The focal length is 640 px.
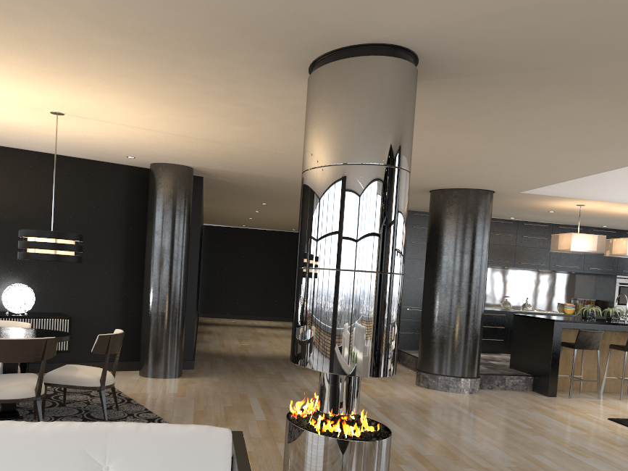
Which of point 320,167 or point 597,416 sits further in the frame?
point 597,416

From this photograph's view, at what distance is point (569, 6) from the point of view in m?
3.00

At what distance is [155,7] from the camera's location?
340 centimetres

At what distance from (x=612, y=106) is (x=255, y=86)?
2464 mm

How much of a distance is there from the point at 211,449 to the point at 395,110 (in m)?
2.10

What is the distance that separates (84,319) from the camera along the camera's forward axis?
8.28 metres

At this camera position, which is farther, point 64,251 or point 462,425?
point 462,425

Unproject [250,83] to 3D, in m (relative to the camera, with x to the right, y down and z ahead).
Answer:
(-0.43, -1.04, 4.58)

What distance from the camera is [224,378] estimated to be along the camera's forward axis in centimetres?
840

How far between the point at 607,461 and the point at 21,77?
5629 mm

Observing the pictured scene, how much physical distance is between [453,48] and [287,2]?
982 mm

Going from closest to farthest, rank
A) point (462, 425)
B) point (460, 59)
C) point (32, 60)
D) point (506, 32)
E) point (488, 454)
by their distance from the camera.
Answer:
point (506, 32)
point (460, 59)
point (32, 60)
point (488, 454)
point (462, 425)

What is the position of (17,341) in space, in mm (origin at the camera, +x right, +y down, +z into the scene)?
(-2297, 824, 4959)

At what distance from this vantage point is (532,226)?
1194cm

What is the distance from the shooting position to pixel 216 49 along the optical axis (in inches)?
155

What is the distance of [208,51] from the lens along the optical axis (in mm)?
3995

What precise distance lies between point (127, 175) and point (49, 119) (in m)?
2.43

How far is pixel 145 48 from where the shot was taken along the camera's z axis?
158 inches

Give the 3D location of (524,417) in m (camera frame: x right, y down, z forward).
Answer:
(2.39, 2.05, 7.00)

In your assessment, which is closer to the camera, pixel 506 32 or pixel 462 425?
pixel 506 32

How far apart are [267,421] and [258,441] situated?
2.53 feet

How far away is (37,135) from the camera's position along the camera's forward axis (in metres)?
7.07

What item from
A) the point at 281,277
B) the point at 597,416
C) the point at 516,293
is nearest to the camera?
the point at 597,416
